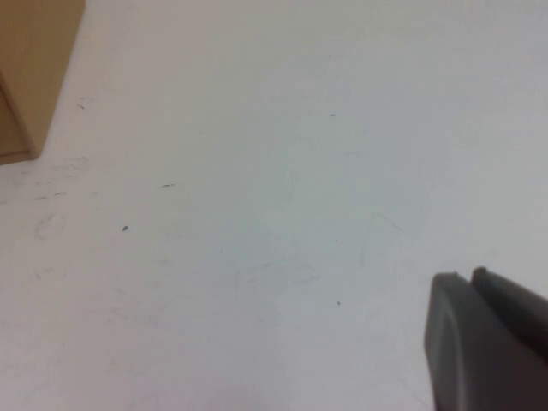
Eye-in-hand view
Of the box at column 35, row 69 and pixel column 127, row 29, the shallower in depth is the box at column 35, row 69.
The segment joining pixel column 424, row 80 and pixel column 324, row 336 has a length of 27.2 centimeters.
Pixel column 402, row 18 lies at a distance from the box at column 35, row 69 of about 36.3 centimeters.
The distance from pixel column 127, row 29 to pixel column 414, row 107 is 36.3 centimeters.
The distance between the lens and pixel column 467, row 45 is 48.3 centimeters.
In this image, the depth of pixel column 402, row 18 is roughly 54.5 centimeters.
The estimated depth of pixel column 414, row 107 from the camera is 41.6 centimeters.
